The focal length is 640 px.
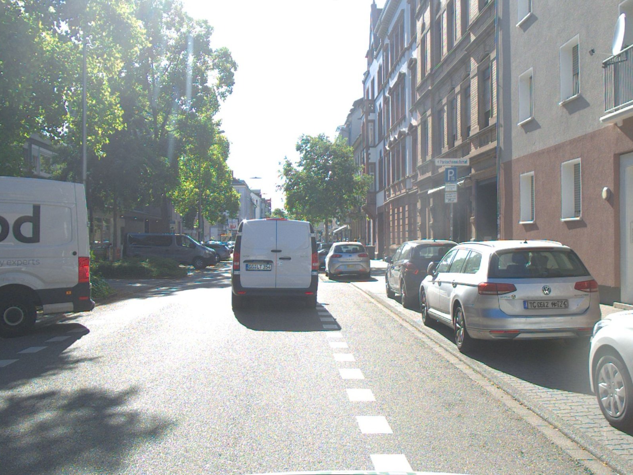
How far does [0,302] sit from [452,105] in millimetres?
21730

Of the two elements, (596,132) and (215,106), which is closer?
(596,132)

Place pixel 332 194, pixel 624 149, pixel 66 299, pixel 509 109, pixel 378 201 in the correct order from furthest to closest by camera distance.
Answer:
pixel 378 201
pixel 332 194
pixel 509 109
pixel 624 149
pixel 66 299

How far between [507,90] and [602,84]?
6103 millimetres

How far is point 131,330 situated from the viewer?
35.5 ft

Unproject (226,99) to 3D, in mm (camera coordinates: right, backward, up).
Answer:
(-6116, -43459, 8953)

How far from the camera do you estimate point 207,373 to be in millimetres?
7211

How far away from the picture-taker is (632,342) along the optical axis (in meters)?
5.05

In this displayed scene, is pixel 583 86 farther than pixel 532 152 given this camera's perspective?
No

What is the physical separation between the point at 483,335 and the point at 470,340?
48 cm

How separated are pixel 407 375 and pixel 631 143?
848cm

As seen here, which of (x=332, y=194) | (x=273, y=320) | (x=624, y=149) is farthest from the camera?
(x=332, y=194)

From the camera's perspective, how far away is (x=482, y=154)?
2229 cm

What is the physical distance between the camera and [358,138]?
6105 cm

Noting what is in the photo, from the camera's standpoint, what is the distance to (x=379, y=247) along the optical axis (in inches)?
1993

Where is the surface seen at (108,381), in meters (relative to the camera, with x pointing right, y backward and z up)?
(-2.20, -6.84, -1.46)

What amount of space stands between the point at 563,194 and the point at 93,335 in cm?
1161

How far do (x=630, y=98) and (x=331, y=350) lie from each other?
344 inches

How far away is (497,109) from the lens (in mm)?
20768

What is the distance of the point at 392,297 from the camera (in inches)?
665

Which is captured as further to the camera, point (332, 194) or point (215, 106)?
point (215, 106)

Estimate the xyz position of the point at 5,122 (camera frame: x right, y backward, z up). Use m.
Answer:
(-8.38, -17.42, 2.94)

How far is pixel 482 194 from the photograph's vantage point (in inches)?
934
